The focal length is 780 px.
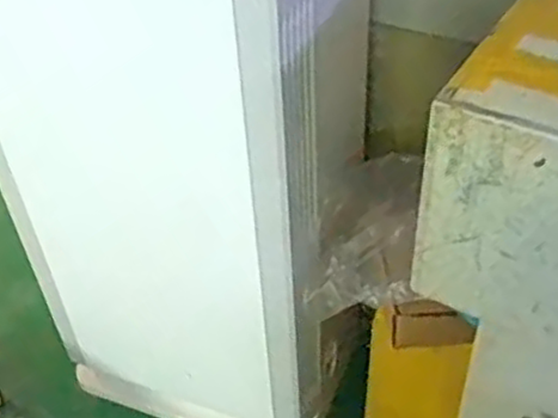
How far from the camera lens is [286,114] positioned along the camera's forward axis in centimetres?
109.1

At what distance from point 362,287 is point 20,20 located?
2.144 ft

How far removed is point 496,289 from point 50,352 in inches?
54.51

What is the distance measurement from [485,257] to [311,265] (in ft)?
1.52

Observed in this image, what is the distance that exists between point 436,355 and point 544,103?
1.932 feet

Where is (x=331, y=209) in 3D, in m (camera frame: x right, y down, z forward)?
(0.086, 0.003, 1.341)

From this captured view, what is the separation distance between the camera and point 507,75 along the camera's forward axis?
2.631 ft

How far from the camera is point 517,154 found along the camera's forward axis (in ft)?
2.45

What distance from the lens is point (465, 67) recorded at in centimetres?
80.7

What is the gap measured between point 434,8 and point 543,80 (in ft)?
2.96

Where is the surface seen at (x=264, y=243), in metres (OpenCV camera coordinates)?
(-0.025, 0.057, 1.289)

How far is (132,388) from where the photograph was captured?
1.76 meters

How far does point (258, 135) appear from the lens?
1134 millimetres

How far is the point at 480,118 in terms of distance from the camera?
0.74 m

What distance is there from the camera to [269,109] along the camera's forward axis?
3.579ft

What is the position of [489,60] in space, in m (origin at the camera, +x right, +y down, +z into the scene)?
(0.204, -0.144, 0.812)

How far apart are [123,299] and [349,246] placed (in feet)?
1.69

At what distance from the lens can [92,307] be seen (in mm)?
1620
